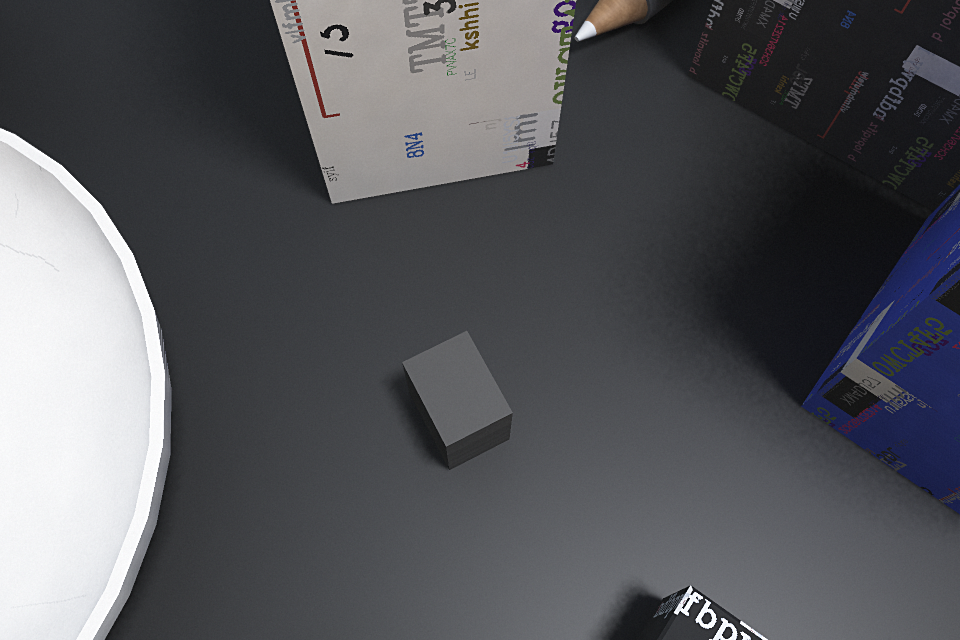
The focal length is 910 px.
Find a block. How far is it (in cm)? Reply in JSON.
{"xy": [458, 399], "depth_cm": 22.8}
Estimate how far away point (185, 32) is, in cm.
30.3
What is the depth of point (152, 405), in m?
0.201
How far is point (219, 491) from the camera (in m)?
0.246
